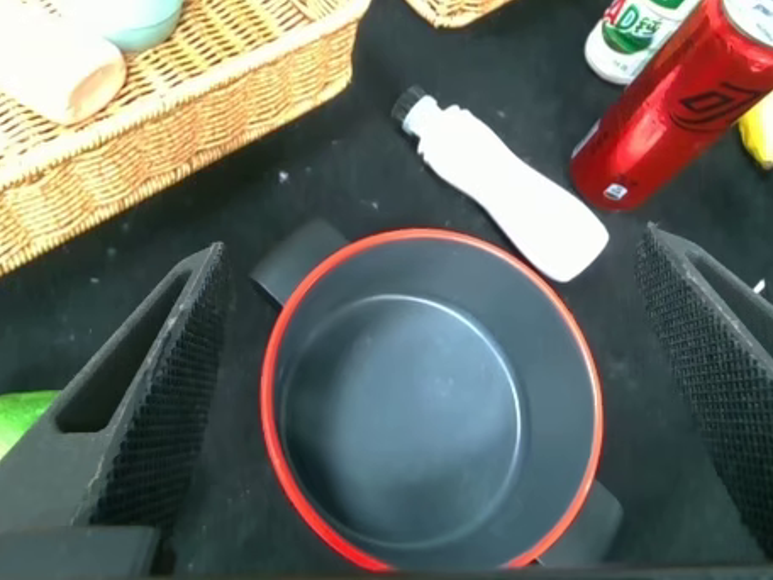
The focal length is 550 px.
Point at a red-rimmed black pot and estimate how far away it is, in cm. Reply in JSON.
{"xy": [431, 412], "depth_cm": 29.0}
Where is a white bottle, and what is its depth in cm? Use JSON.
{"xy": [544, 217], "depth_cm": 31.4}
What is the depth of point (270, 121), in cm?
32.8
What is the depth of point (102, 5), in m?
0.29
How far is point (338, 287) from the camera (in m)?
0.27
